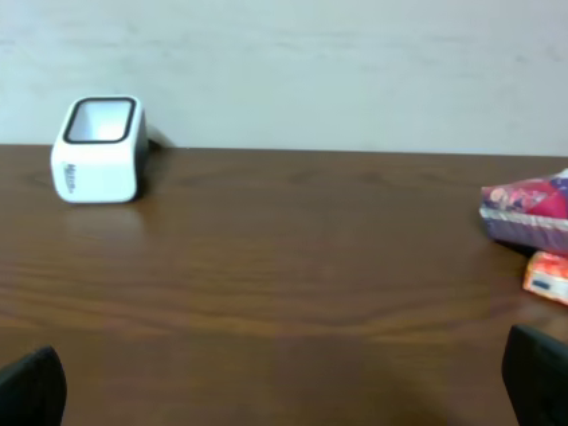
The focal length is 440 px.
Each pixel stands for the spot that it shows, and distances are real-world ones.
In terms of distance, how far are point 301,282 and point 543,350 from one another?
0.981ft

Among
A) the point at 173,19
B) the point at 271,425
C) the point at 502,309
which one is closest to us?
the point at 271,425

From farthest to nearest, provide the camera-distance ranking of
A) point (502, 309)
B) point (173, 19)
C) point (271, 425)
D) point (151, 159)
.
point (151, 159) > point (173, 19) > point (502, 309) > point (271, 425)

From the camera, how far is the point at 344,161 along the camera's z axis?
596 millimetres

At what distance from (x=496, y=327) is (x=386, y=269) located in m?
0.099

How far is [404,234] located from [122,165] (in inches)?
11.94

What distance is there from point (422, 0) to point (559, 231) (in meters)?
0.317

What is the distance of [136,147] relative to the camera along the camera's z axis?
481mm

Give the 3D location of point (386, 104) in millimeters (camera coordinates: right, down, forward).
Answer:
(134, -144, 580)

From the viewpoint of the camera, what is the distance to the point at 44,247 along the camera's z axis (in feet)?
1.356

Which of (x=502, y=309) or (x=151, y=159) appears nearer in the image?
(x=502, y=309)

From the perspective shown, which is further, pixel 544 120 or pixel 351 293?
pixel 544 120

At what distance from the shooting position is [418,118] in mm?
591

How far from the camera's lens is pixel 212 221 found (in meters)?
0.460

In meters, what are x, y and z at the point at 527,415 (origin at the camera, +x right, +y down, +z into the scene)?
(0.049, 0.041, 0.088)

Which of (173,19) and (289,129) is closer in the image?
(173,19)

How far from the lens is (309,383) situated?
28.9 centimetres

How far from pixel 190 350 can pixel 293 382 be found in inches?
3.07

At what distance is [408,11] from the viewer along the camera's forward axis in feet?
1.711

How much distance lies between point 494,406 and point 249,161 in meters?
0.410

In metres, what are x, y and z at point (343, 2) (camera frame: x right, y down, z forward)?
(0.070, -0.249, 0.515)

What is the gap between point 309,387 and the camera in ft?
0.939

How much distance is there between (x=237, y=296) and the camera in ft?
1.184
